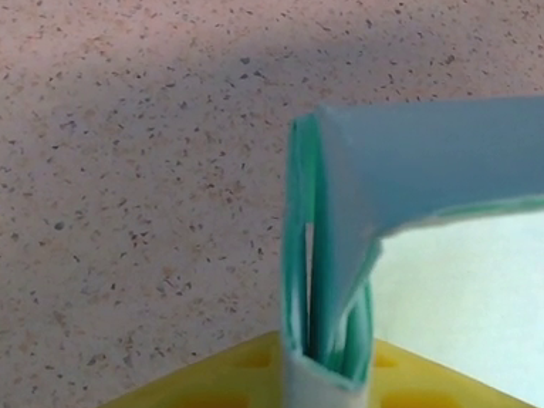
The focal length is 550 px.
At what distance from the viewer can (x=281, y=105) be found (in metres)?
0.253

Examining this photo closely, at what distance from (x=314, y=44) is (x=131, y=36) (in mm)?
87

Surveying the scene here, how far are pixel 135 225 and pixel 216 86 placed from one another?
0.243 ft

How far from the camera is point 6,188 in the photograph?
0.715 feet

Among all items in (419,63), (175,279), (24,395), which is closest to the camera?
(24,395)

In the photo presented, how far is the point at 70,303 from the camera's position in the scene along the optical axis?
207 mm

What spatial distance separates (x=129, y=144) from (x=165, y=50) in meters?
0.051

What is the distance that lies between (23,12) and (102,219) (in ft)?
0.351

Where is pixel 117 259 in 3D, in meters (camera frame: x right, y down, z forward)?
(-0.058, 0.020, 0.215)

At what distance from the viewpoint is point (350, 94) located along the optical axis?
0.261m

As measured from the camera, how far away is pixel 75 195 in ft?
0.727

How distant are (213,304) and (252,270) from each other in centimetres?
2.0

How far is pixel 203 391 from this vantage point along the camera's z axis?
0.073 meters

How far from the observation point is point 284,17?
27.3cm

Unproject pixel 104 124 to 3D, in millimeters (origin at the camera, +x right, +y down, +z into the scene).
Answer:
(-70, -34, 235)

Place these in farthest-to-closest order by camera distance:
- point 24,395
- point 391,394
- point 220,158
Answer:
1. point 220,158
2. point 24,395
3. point 391,394

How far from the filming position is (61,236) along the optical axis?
8.47 inches

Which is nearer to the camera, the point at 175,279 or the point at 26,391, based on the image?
the point at 26,391

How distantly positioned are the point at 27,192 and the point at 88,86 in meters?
0.053

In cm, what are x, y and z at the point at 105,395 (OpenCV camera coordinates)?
(-5.6, 6.5, 19.8)

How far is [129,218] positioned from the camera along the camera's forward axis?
22.2 cm

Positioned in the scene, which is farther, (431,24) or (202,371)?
(431,24)

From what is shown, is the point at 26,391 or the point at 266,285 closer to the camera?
the point at 26,391
